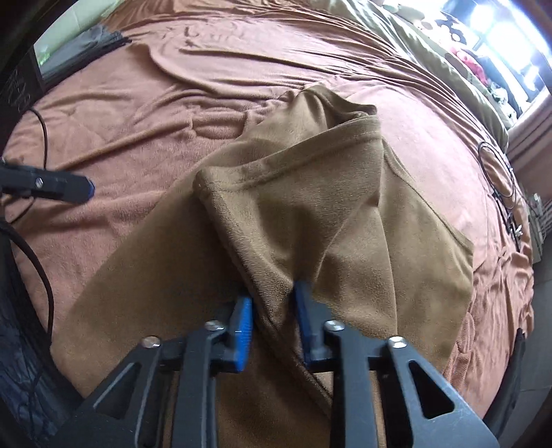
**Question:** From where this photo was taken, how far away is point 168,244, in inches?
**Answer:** Roughly 5.1 inches from the viewpoint.

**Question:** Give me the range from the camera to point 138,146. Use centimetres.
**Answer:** I'd estimate 17.3 centimetres.

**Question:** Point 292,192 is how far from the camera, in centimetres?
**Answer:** Estimated at 13.2 centimetres.

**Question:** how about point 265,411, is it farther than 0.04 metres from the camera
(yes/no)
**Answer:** yes

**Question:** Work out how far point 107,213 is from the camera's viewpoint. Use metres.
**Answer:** About 0.140 metres from the camera.

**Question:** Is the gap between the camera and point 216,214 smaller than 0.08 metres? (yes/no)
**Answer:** no

